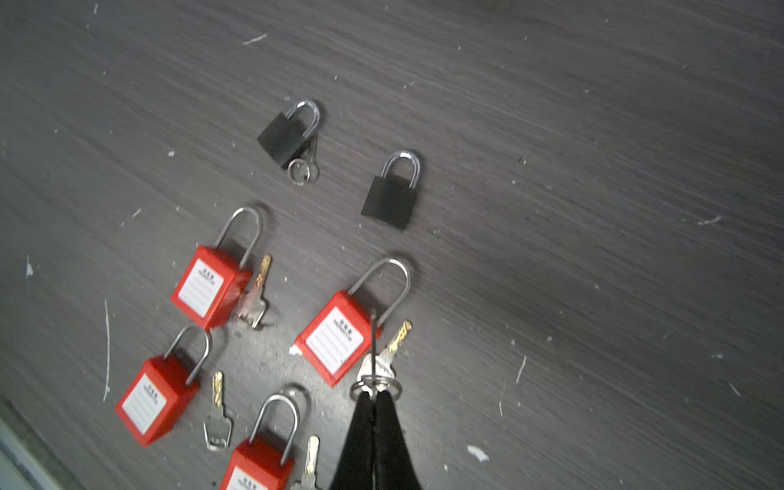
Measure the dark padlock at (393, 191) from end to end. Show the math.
Actual size ≈ 5.2 cm
Edges: (382, 221), (409, 151)
Size in pixels = sqrt((409 - 382)^2 + (221 - 151)^2) = 75 px
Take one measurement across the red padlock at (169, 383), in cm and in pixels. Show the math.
Actual size ≈ 4.2 cm
Edges: (143, 366), (191, 399)
Size in pixels = sqrt((191 - 143)^2 + (399 - 366)^2) = 58 px
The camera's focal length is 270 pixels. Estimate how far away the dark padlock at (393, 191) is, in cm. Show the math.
Depth = focal length * actual size / size in pixels = 270 * 5.2 / 75 = 18.7 cm
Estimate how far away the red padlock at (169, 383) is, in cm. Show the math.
Depth = focal length * actual size / size in pixels = 270 * 4.2 / 58 = 19.6 cm
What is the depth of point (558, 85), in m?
0.185
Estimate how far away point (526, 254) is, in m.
0.179
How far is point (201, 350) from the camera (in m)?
0.219
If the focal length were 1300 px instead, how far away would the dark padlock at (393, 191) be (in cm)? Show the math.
Depth = focal length * actual size / size in pixels = 1300 * 5.2 / 75 = 90.1 cm
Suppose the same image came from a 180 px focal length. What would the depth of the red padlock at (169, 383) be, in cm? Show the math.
Depth = focal length * actual size / size in pixels = 180 * 4.2 / 58 = 13.0 cm
